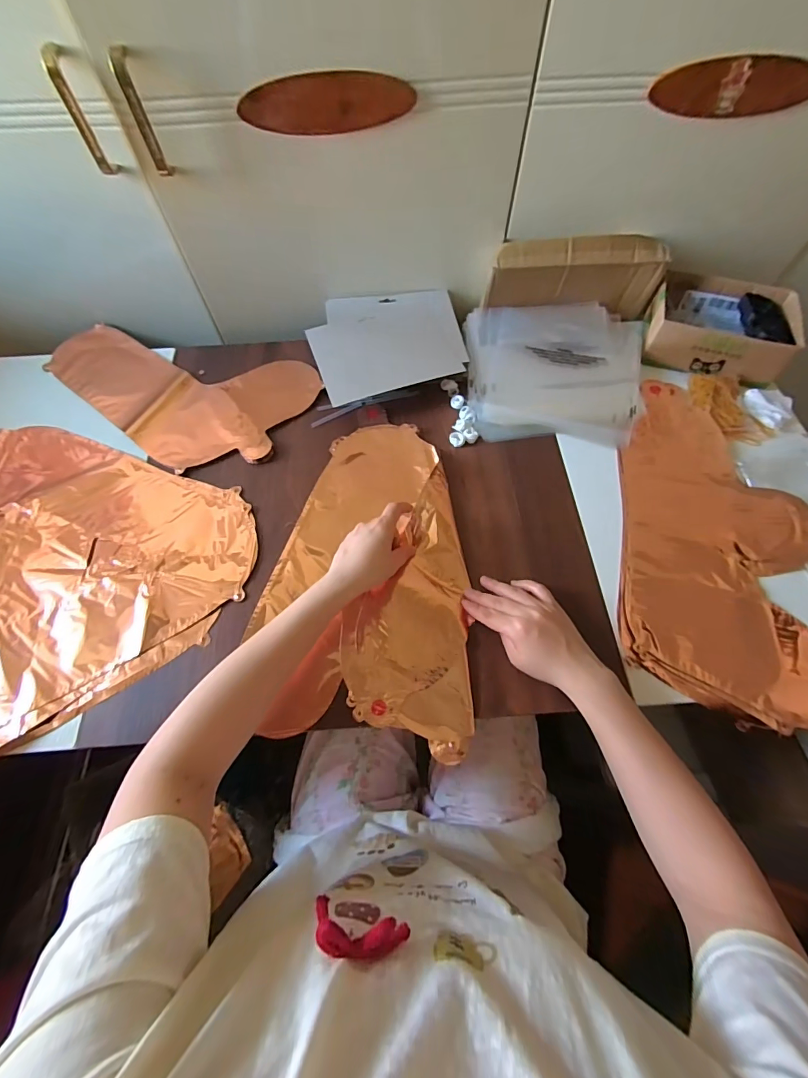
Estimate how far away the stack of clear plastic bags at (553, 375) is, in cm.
60.5
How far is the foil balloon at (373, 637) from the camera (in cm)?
49.4
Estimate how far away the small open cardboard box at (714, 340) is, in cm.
61.5
